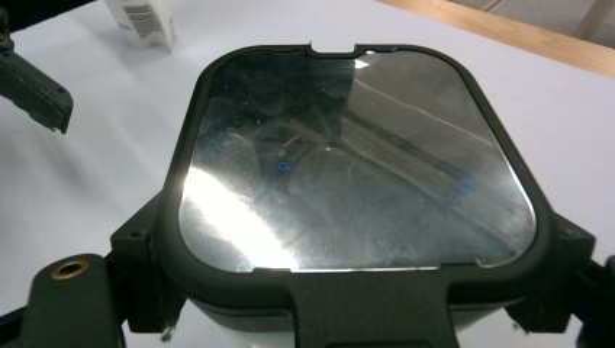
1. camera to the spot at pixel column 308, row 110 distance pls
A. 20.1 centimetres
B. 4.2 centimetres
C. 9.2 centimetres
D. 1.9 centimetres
C
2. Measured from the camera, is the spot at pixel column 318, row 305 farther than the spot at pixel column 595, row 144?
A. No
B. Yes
A
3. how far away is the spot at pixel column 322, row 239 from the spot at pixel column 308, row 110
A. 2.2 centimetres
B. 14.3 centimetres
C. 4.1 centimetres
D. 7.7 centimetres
C
